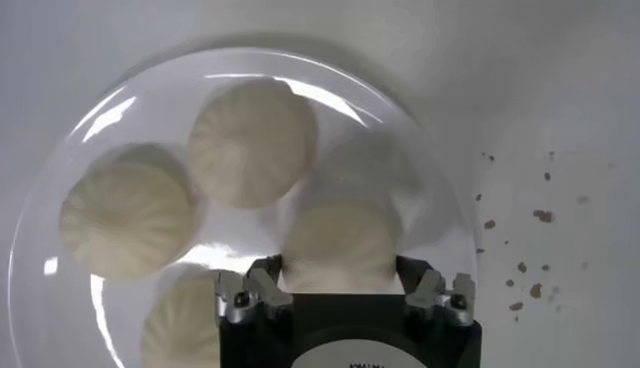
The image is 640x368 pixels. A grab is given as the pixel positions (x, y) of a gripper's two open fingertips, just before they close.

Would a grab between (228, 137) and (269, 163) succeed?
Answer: No

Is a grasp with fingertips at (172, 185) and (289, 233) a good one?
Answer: No

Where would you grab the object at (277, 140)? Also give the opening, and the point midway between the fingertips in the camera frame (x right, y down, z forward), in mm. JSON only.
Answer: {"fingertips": [[194, 111], [302, 189]], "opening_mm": 89, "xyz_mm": [-50, -25, 224]}

